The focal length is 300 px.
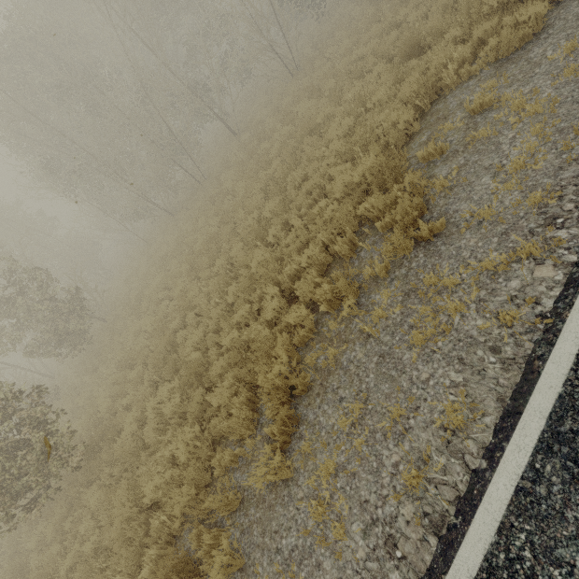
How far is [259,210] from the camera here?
390 inches

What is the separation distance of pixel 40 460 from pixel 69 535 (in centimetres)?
211

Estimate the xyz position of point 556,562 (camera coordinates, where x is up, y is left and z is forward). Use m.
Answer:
(-1.95, -1.90, 2.11)

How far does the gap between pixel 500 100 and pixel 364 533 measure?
6.83 metres

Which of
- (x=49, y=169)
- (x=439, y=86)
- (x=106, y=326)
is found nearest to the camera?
(x=439, y=86)

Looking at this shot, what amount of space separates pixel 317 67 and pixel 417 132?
10.1m

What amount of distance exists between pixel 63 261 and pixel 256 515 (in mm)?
27665

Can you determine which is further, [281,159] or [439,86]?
[281,159]

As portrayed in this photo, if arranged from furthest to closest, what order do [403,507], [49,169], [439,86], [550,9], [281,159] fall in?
[49,169], [281,159], [439,86], [550,9], [403,507]

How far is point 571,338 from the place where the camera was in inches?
108

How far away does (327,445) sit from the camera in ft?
13.1

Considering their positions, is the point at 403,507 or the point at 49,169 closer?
the point at 403,507

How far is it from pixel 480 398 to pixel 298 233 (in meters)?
5.28

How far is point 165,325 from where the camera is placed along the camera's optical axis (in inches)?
391

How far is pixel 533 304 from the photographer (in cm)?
319

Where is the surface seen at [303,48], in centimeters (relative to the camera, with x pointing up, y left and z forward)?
(1578, -88, 1973)

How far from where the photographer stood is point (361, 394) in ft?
13.3

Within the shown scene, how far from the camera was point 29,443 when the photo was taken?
7982 mm

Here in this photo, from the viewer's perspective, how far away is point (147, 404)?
7395 millimetres

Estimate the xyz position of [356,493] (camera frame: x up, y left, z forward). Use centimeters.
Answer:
(-237, -77, 344)

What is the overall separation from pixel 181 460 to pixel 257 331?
2.91m

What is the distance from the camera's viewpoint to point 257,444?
16.0ft

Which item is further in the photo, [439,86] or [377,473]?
[439,86]
